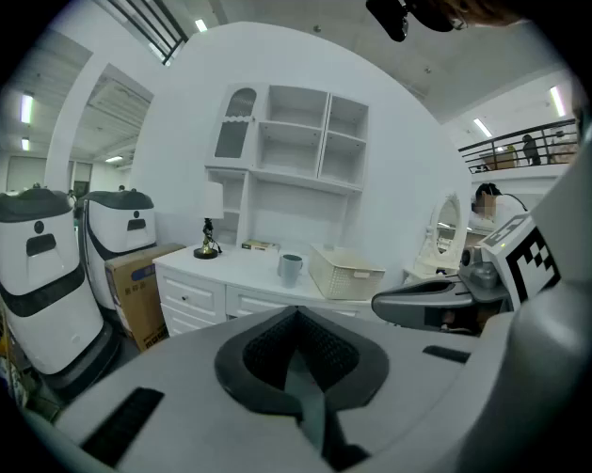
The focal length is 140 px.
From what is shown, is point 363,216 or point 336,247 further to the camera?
point 363,216

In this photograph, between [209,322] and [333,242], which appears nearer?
[209,322]

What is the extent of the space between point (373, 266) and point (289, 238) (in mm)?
647

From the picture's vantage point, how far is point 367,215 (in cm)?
105.8

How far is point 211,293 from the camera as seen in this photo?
0.504 meters

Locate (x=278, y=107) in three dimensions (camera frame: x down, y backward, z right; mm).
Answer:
(-1028, -897, -140)

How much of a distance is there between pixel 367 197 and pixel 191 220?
4.760 feet

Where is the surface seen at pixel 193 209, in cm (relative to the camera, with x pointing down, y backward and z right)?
(-22.8, -101.8, -85.0)

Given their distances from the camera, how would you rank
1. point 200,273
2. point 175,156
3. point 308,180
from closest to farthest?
point 200,273, point 308,180, point 175,156

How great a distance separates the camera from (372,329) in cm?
6.6

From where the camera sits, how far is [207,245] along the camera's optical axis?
0.679 meters

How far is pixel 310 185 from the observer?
3.095 ft

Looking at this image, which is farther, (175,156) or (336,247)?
(175,156)

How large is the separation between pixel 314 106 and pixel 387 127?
0.648m

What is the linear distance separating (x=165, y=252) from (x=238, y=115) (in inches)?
40.27

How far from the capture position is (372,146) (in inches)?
37.69

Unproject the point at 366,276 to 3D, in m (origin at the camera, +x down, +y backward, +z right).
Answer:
(0.151, -0.490, 0.264)

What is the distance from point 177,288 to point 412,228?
5.631 feet

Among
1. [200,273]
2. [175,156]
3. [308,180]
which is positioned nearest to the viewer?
[200,273]

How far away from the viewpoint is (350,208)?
95.9cm

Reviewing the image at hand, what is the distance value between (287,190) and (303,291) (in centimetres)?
75.0

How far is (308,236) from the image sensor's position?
3.556 ft

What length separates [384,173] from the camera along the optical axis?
997mm
